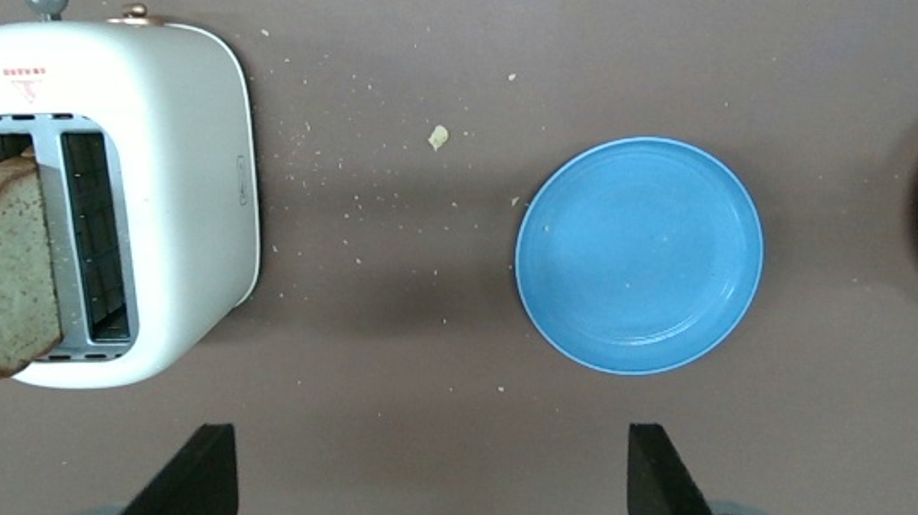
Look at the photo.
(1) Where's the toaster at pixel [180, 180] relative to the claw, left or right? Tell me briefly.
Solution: The toaster at pixel [180, 180] lies to the gripper's left.
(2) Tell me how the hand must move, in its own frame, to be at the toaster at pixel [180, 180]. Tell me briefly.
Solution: Shift 169 millimetres left, 45 millimetres up and 241 millimetres forward.
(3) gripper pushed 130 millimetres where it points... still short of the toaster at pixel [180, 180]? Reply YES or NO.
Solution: YES
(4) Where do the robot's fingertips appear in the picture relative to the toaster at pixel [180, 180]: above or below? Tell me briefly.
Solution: The robot's fingertips appear below the toaster at pixel [180, 180] in the picture.
